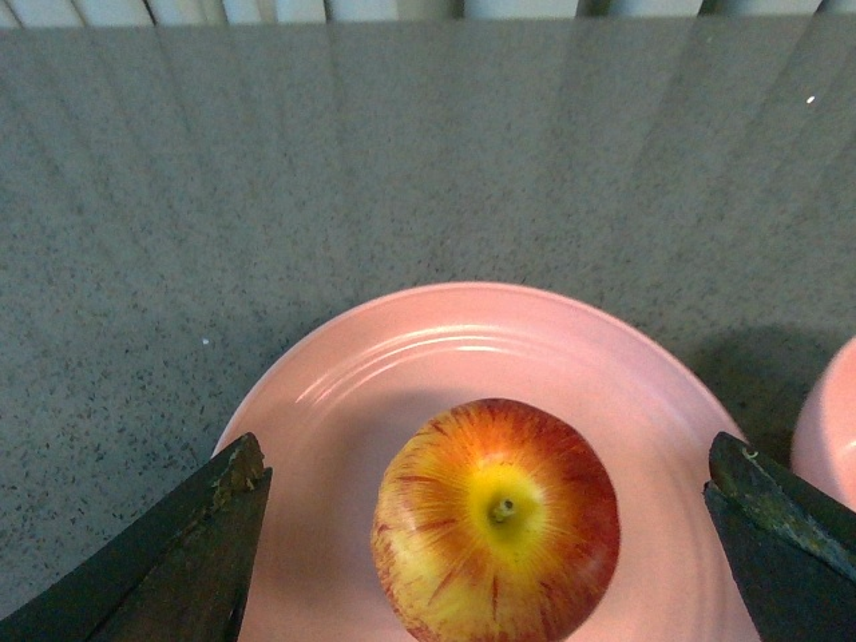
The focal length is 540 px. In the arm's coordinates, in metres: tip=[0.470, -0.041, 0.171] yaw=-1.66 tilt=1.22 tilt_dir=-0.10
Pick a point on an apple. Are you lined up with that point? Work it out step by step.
Apple: pixel (498, 531)
Going straight down, the gripper lands at: (457, 517)
Error right in the image ≈ 0.010 m
Error up in the image ≈ -0.003 m
Image right, in the arm's axes = (cos(yaw), sin(yaw)) = (cos(-1.66), sin(-1.66)) = (-0.089, -0.996)
Image up, in the arm's axes = (-sin(yaw), cos(yaw)) = (0.996, -0.089)
Move = error right * image right + error up * image up = 0.010 * (-0.089, -0.996) + (-0.003) * (0.996, -0.089) = (-0.004, -0.010) m
Goal = tip + move = (0.470, -0.041) + (-0.004, -0.010) = (0.466, -0.051) m
Length of the move = sqrt((-0.004)^2 + (-0.010)^2) = 0.011 m
Lined up (within 0.02 m)? 0.011 < 0.02, so yes
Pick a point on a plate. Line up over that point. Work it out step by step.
Plate: pixel (337, 407)
Going straight down, the gripper lands at: (457, 517)
Error right in the image ≈ -0.042 m
Error up in the image ≈ 0.064 m
Image right, in the arm's axes = (cos(yaw), sin(yaw)) = (cos(-1.66), sin(-1.66)) = (-0.089, -0.996)
Image up, in the arm's axes = (-sin(yaw), cos(yaw)) = (0.996, -0.089)
Move = error right * image right + error up * image up = -0.042 * (-0.089, -0.996) + 0.064 * (0.996, -0.089) = (0.067, 0.036) m
Goal = tip + move = (0.470, -0.041) + (0.067, 0.036) = (0.537, -0.005) m
Length of the move = sqrt(0.067^2 + 0.036^2) = 0.076 m
Lined up before the move (within 0.02 m)? 0.076 >= 0.02, so no
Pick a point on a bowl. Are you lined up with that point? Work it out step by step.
Bowl: pixel (824, 435)
Going straight down, the gripper lands at: (457, 517)
Error right in the image ≈ 0.116 m
Error up in the image ≈ 0.031 m
Image right, in the arm's axes = (cos(yaw), sin(yaw)) = (cos(-1.66), sin(-1.66)) = (-0.089, -0.996)
Image up, in the arm's axes = (-sin(yaw), cos(yaw)) = (0.996, -0.089)
Move = error right * image right + error up * image up = 0.116 * (-0.089, -0.996) + 0.031 * (0.996, -0.089) = (0.021, -0.118) m
Goal = tip + move = (0.470, -0.041) + (0.021, -0.118) = (0.491, -0.159) m
Length of the move = sqrt(0.021^2 + (-0.118)^2) = 0.120 m
Lined up (within 0.02 m)? 0.120 >= 0.02, so no
